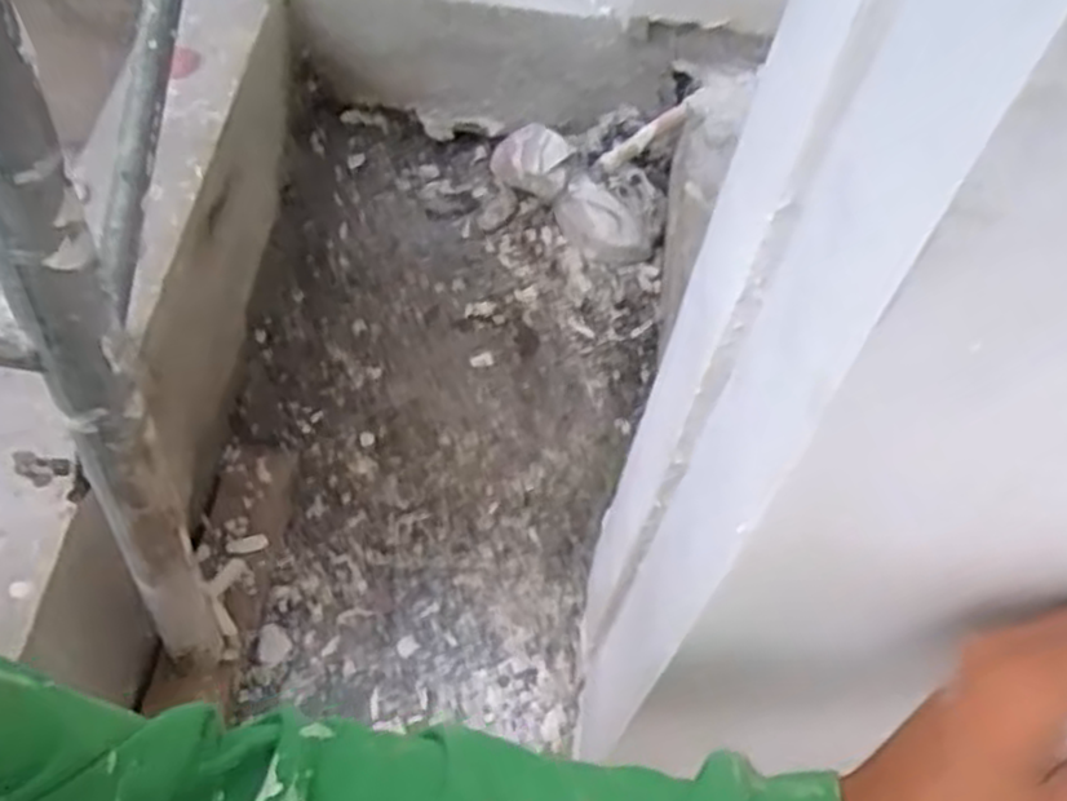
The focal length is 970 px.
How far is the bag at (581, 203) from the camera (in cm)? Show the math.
Endpoints: (505, 137), (647, 258)
True size ≈ 21.6 cm
Apparent size = √((647 - 505)² + (258 - 137)²) = 187 px
Depth = focal length × true size / apparent size = 970 × 21.6 / 187 = 112.0 cm
